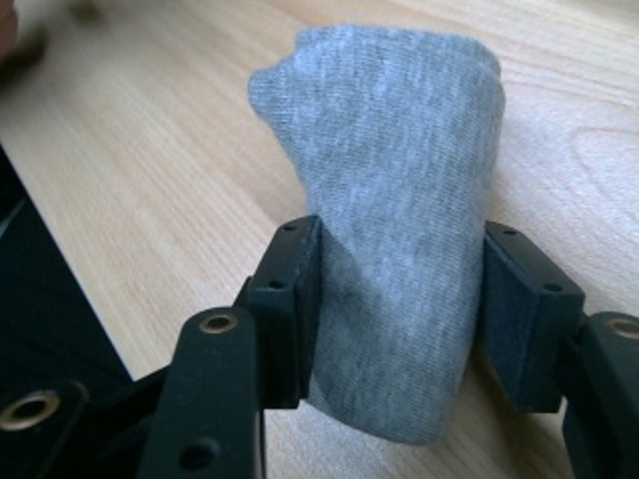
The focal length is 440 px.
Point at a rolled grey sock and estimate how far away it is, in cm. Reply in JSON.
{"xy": [390, 240], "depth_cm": 8.4}
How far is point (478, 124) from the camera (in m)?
0.086
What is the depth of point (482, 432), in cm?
9.9
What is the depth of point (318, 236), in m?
0.091
